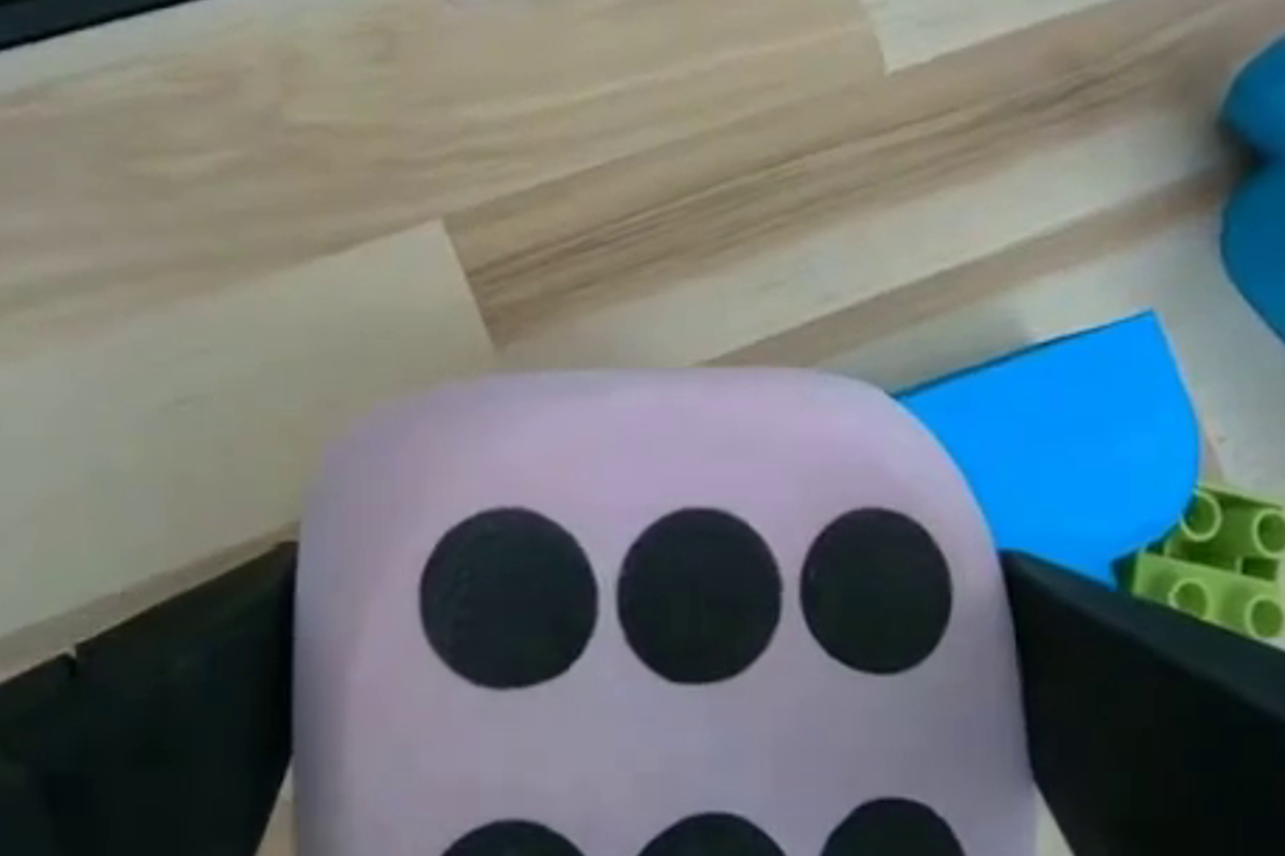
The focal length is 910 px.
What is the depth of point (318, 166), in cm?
16.6
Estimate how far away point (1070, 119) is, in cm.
19.7
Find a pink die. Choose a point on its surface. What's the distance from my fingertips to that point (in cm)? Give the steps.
Where the fingertips would meet: at (658, 582), depth ≈ 10.9 cm
Pink die: at (660, 722), depth ≈ 8.4 cm
Ahead = object depth - fingertip depth = 8.4 - 10.9 = -2.5 cm
Right of the fingertips ≈ -0.2 cm
Down from the fingertips ≈ 0.9 cm
Straight-line distance = √(ahead² + right² + down²) = √((-2.5)² + (-0.2)² + 0.9²) = 2.7 cm
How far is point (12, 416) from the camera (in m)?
0.151
